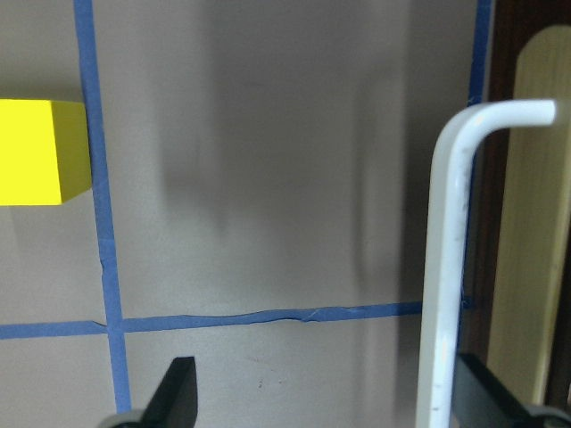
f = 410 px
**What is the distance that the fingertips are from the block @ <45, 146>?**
16.3 centimetres in a straight line.

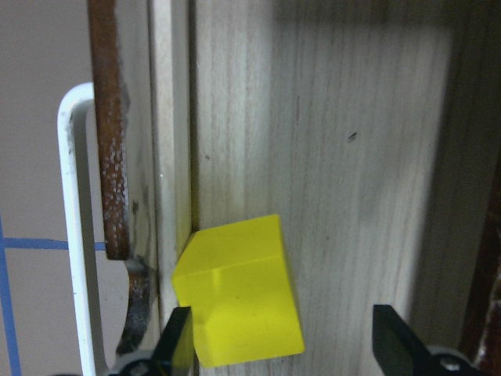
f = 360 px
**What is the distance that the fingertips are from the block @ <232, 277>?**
2.9 centimetres in a straight line.

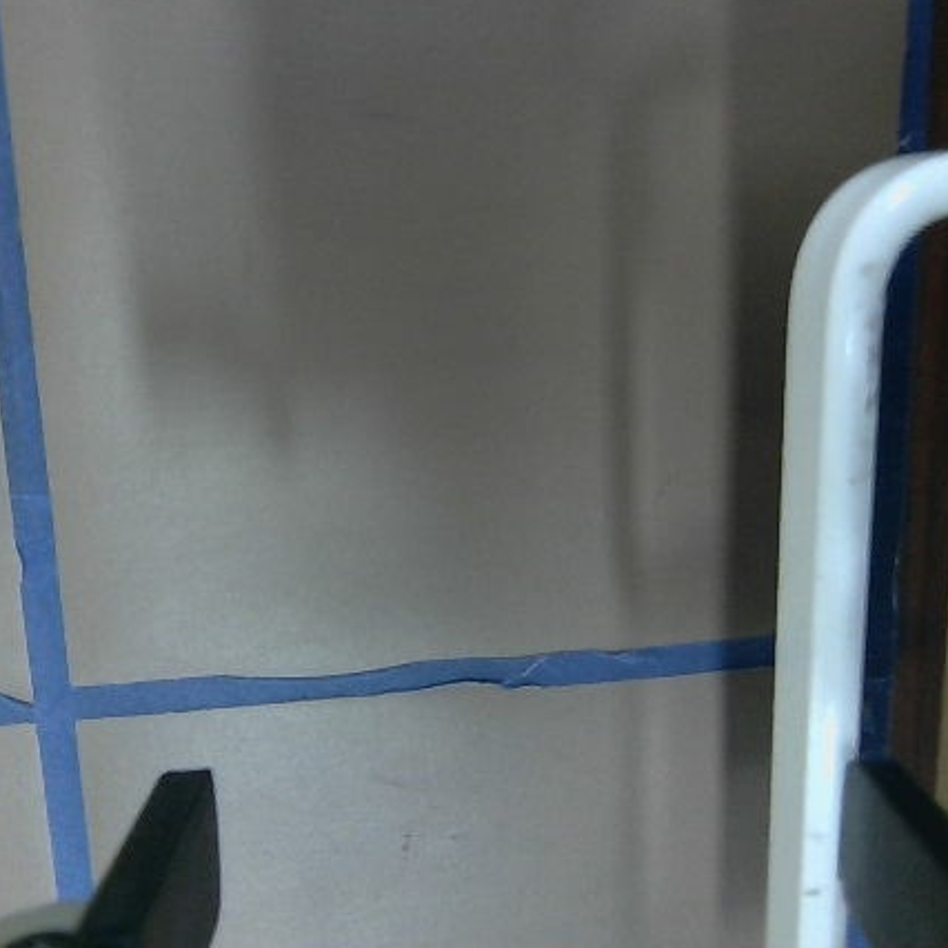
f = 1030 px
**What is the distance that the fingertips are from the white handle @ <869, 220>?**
9.7 centimetres in a straight line.

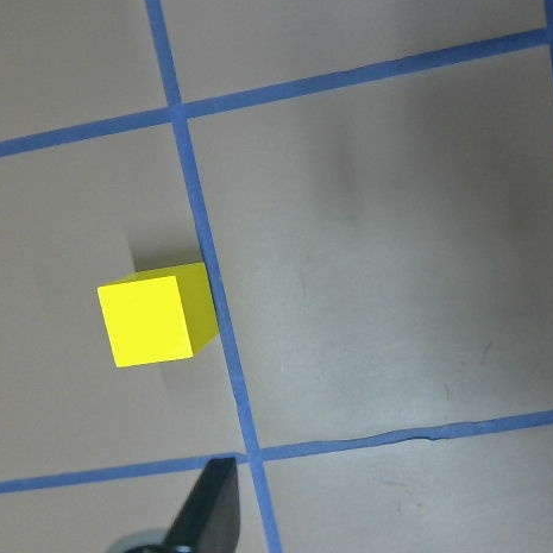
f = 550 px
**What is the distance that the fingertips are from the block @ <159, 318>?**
21.7 centimetres in a straight line.

